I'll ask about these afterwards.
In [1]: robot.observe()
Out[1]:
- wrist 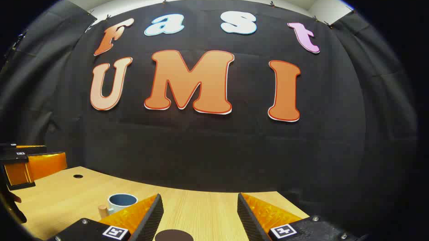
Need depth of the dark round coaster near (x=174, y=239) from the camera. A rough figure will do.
24 cm.
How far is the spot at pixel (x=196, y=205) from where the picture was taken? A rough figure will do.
45 cm.
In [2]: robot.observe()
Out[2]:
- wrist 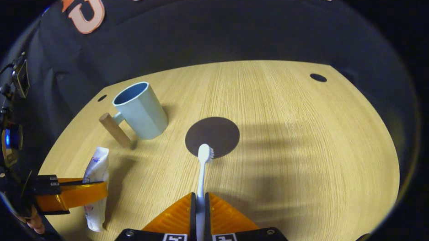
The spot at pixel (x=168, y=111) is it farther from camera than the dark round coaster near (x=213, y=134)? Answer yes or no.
Yes.
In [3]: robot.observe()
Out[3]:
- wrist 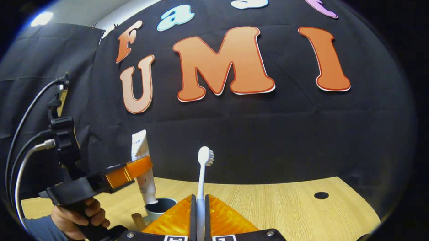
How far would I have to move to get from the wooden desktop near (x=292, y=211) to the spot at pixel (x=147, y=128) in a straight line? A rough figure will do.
68 cm.
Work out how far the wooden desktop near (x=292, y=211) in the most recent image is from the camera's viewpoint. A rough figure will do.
30 cm.
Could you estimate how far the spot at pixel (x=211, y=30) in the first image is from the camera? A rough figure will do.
58 cm.
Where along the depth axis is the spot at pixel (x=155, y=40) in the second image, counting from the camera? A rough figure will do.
45 cm.
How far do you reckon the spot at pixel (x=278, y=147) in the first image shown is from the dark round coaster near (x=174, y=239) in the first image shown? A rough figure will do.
50 cm.
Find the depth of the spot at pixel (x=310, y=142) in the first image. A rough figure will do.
54 cm.
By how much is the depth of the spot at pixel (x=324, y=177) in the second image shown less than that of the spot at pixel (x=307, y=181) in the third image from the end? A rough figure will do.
39 cm.
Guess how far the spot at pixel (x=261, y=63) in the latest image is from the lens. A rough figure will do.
44 cm.
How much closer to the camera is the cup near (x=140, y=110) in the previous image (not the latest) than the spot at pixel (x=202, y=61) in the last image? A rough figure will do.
28 cm.
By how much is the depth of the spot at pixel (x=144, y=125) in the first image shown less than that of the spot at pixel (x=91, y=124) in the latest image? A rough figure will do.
23 cm.
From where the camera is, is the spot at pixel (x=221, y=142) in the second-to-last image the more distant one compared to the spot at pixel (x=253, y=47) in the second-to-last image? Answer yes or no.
No.
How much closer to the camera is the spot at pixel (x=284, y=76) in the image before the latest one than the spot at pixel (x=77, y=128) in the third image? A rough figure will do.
40 cm.
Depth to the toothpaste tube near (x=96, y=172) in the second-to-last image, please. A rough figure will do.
15 cm.
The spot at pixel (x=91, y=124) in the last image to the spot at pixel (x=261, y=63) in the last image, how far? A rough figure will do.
109 cm.
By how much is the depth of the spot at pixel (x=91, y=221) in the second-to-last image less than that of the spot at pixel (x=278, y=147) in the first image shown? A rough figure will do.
44 cm.
